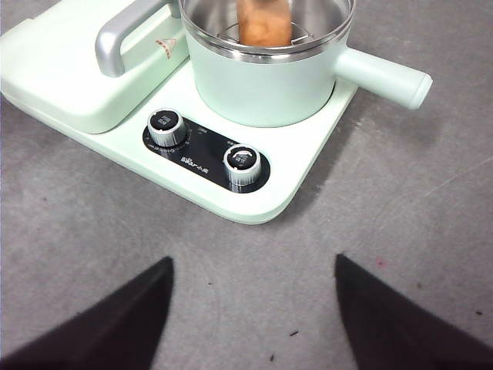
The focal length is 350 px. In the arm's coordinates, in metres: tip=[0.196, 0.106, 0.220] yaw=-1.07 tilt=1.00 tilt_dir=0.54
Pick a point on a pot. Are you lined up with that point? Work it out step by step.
Pot: pixel (266, 85)
Where the gripper would land if lowered vertically: (266, 365)
Error right in the picture ≈ 0.005 m
Error up in the picture ≈ 0.198 m
Picture right, in the arm's axes = (cos(yaw), sin(yaw)) = (cos(-1.07), sin(-1.07)) = (0.480, -0.877)
Picture up, in the arm's axes = (-sin(yaw), cos(yaw)) = (0.877, 0.480)
Move = error right × picture right + error up × picture up = 0.005 × (0.480, -0.877) + 0.198 × (0.877, 0.480) = (0.176, 0.091) m
Goal = tip + move = (0.196, 0.106) + (0.176, 0.091) = (0.372, 0.197) m
Length of the move = √(0.176² + 0.091²) = 0.198 m
Lined up (within 0.02 m)? 0.198 ≥ 0.02, so no
